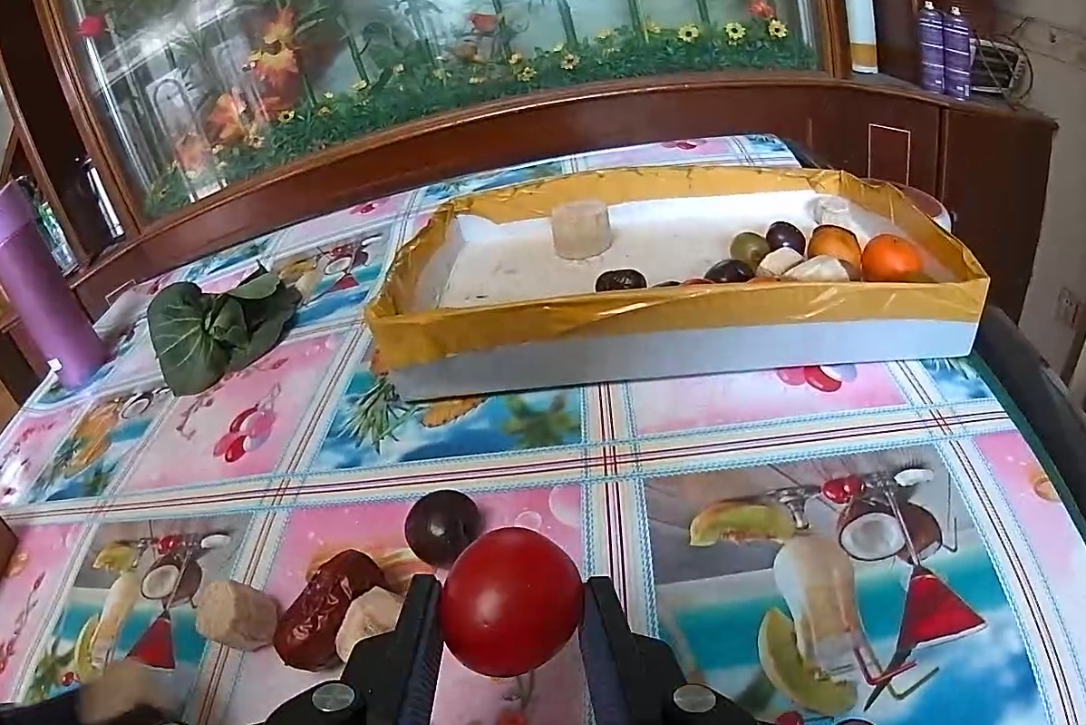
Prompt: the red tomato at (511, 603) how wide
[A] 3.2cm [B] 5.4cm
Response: [A] 3.2cm

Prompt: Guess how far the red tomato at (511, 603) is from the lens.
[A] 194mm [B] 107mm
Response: [B] 107mm

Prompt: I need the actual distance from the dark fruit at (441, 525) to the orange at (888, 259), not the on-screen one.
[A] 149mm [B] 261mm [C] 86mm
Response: [B] 261mm

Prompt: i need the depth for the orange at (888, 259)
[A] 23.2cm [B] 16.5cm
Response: [A] 23.2cm

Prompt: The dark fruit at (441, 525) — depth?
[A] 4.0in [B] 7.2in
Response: [B] 7.2in

